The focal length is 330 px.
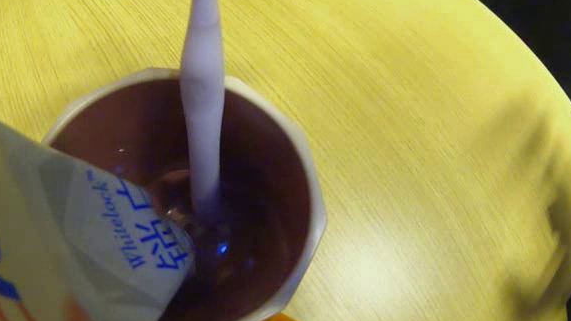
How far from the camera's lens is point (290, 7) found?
9.62 inches

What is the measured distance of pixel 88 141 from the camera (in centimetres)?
7.7

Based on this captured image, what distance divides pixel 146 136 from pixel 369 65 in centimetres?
19.8

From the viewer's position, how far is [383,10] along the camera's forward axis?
26.9 cm

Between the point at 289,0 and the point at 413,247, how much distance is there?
0.24m

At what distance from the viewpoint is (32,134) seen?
165mm

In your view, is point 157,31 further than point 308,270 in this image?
Yes

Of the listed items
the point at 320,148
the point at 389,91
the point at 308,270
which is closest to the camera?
the point at 308,270

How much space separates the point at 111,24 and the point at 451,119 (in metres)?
0.29

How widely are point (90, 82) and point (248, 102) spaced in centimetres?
16.9

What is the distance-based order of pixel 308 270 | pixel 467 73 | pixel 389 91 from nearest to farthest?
pixel 308 270 < pixel 389 91 < pixel 467 73

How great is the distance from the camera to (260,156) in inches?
3.74

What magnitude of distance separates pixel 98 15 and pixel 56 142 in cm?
21.3

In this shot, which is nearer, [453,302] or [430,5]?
[453,302]

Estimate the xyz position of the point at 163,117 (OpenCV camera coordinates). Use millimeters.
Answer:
(-36, -15, 90)

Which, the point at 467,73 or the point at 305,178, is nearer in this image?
the point at 305,178

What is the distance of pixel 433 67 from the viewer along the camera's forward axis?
25.6cm

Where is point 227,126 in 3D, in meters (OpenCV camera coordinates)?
(-0.017, -0.011, 0.092)

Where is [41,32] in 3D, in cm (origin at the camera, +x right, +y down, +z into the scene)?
(-19.8, -12.8, 19.1)

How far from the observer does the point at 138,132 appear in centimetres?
9.1

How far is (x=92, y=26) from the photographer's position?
0.663 ft

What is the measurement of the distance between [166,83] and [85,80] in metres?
0.16

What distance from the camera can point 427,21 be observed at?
281 millimetres
